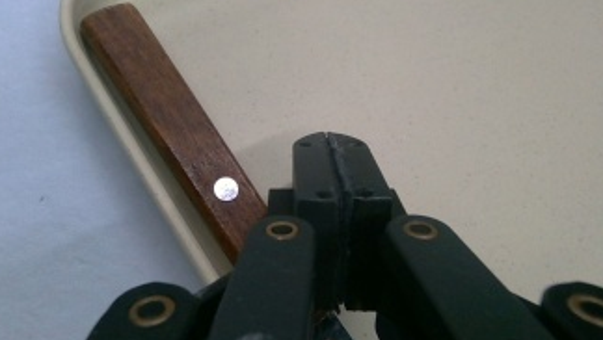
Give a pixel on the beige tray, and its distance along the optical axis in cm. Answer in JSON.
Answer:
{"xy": [494, 78], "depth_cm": 15.3}

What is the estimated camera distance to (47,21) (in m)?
0.12

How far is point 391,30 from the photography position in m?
0.15

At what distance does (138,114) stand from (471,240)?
0.10 metres

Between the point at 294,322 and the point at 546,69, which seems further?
the point at 546,69

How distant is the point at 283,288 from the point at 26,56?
0.346 feet

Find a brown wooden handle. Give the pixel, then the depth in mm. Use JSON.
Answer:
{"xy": [170, 114], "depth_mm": 100}

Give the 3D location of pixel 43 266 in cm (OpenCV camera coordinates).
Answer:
(-6.0, 2.3, 9.2)

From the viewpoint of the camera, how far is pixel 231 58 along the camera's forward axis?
0.12 metres

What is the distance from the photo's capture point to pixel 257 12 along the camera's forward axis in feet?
0.44

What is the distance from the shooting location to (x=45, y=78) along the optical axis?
0.11 metres

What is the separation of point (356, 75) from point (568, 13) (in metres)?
0.12

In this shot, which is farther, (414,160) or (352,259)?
(414,160)

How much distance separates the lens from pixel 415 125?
0.14 meters

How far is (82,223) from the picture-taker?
97 mm

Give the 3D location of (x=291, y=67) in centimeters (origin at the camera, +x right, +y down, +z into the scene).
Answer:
(-0.3, -3.3, 13.0)

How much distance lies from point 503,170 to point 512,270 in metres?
0.03

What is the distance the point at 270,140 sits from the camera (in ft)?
0.39

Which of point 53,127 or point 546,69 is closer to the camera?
point 53,127
